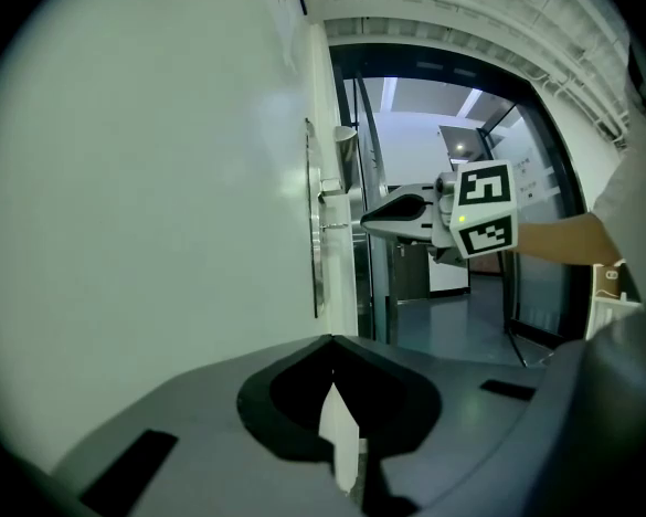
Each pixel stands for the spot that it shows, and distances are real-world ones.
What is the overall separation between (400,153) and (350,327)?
400.5 cm

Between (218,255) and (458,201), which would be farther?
(458,201)

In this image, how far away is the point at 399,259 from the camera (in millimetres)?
3065

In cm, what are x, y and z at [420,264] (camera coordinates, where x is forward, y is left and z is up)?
(298.9, -190.8, -13.3)

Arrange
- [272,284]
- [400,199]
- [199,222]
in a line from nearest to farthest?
1. [199,222]
2. [272,284]
3. [400,199]

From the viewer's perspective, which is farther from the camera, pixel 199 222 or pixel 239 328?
pixel 239 328

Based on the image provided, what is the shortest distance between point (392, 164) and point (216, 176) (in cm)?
391.0

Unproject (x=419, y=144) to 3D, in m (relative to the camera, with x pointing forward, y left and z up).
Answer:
(2.984, -2.179, 2.605)

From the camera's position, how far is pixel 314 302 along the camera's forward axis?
0.752 ft

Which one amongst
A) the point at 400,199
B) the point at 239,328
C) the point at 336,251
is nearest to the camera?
the point at 239,328

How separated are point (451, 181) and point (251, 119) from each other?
209 mm

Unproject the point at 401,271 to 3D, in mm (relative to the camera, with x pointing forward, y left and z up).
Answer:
(3054, -1524, -258)

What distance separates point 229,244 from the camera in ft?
0.27

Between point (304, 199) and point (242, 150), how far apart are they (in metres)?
0.13

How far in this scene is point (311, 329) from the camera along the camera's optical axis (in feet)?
0.69

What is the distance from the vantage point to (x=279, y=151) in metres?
0.14

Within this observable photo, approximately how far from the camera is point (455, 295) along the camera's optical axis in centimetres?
277.7

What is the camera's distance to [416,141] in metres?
2.99

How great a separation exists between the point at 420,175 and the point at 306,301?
393.0 centimetres

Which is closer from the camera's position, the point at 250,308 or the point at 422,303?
the point at 250,308

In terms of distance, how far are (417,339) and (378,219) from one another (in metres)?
1.94

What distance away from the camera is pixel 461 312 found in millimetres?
1979

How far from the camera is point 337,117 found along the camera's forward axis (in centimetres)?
39.2
